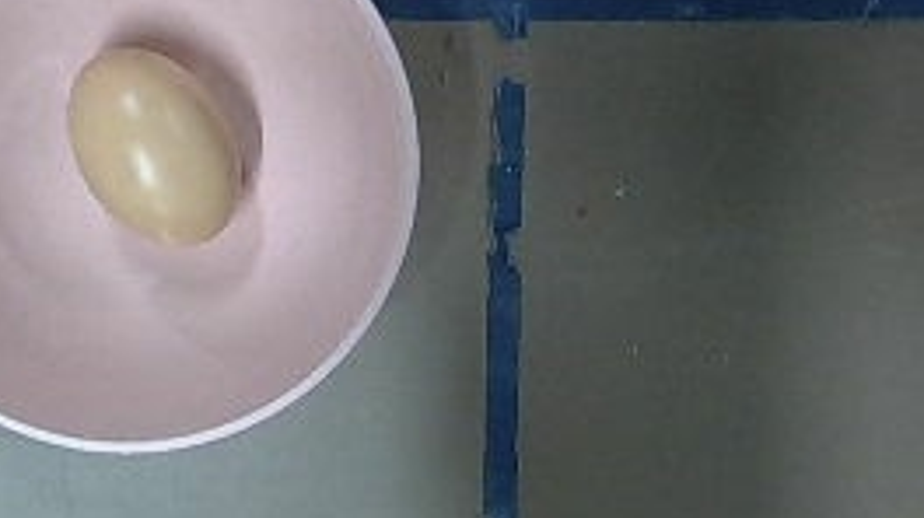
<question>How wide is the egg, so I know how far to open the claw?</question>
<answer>57 mm.</answer>
